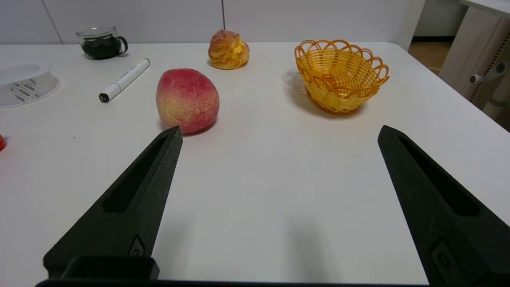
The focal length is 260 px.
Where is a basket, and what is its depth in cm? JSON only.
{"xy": [340, 69], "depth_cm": 41.1}
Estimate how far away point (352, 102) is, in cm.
32.7
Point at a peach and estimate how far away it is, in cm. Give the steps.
Pixel: (186, 94)
Opposite edges: (187, 68), (187, 133)
Apparent span = 133 - 68 = 65 px
Real span ≈ 7.6 cm
Distance = focal length · real span / apparent span = 260 · 7.6 / 65 = 30.4 cm
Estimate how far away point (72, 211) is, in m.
0.239
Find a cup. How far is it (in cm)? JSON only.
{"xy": [101, 42], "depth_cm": 52.0}
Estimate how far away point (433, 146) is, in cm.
30.4
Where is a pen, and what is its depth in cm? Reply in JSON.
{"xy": [117, 86], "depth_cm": 41.2}
